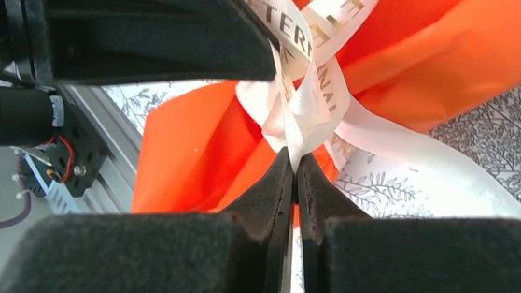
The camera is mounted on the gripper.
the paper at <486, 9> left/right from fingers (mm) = right 76
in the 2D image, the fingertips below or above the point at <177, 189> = above
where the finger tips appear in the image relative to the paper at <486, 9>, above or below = below
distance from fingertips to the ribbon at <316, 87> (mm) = 30
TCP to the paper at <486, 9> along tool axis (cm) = 4.3
